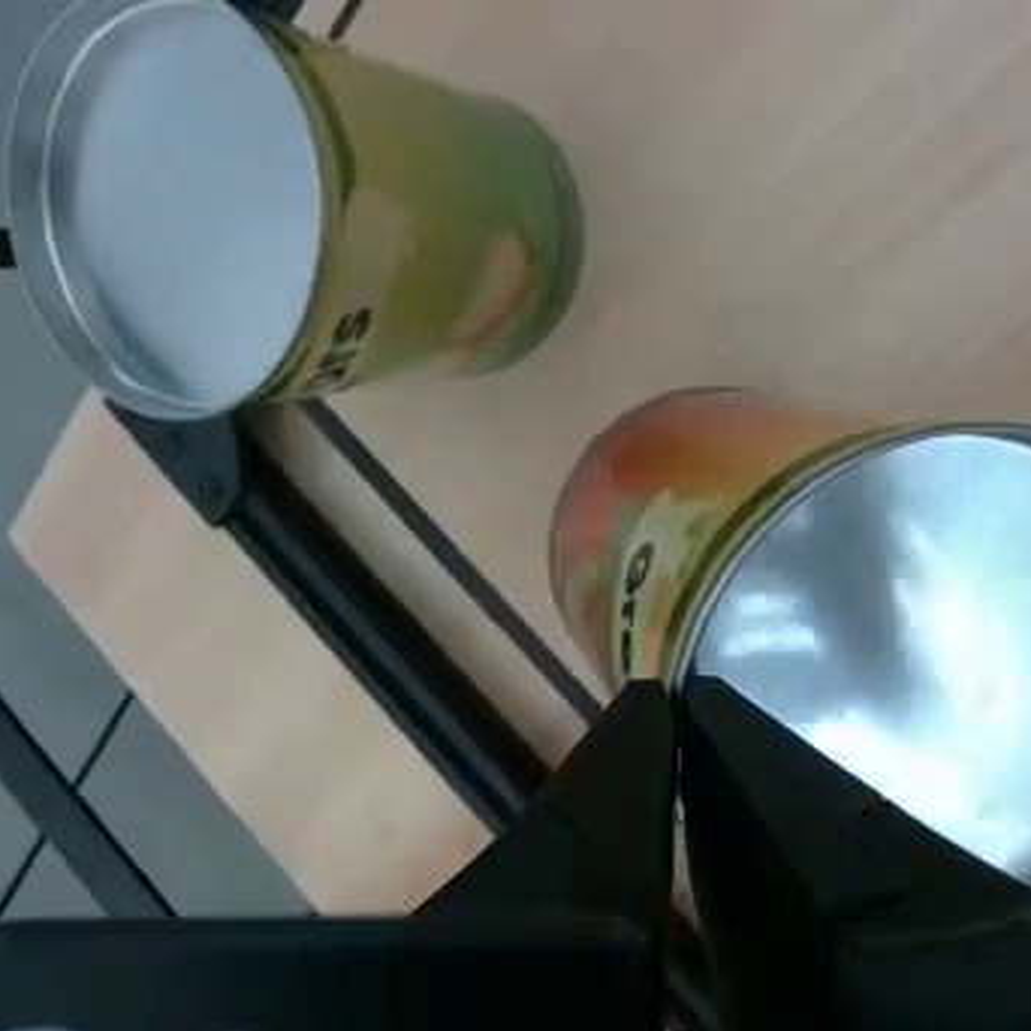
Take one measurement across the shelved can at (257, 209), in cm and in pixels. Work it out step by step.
Physical size ~ 11.6 cm
Endpoints: (10, 209), (577, 209)
Size in pixels = 577 - 10 = 567 px
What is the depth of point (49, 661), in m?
1.66
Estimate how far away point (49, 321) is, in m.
0.17
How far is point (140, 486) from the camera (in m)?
0.37
